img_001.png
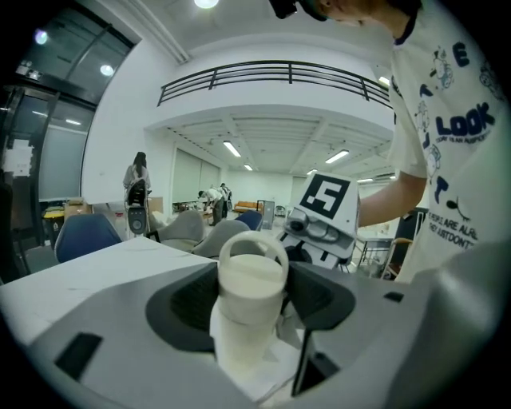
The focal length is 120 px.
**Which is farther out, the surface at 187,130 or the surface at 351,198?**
the surface at 187,130

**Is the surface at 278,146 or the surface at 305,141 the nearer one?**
the surface at 305,141

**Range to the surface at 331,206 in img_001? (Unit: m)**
approximately 0.13 m

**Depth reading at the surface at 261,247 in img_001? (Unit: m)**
approximately 0.79 m

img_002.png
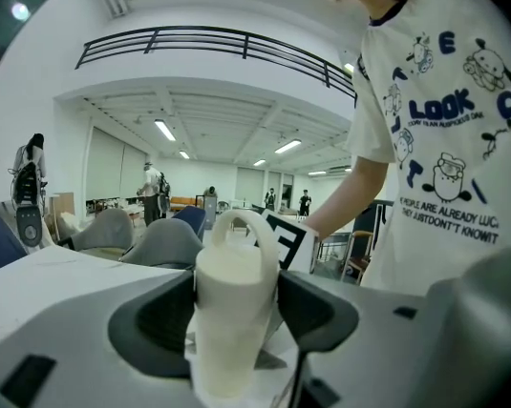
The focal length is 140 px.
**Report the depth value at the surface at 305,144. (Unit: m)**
approximately 4.21 m

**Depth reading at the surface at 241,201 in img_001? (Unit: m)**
approximately 5.83 m

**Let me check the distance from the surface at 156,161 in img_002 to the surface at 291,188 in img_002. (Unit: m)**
approximately 5.66 m

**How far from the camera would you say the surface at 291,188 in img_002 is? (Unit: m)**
approximately 6.18 m

